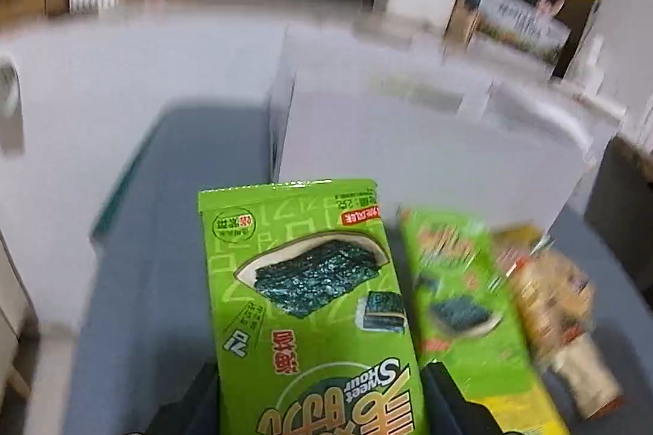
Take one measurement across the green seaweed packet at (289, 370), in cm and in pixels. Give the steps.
Actual span ≈ 6.1 cm
Endpoints: (220, 375), (416, 363)
Apparent span = √((416 - 220)² + (375 - 363)²) = 196 px
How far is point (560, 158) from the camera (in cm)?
27.7
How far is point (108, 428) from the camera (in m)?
0.157
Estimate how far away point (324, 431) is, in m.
0.102
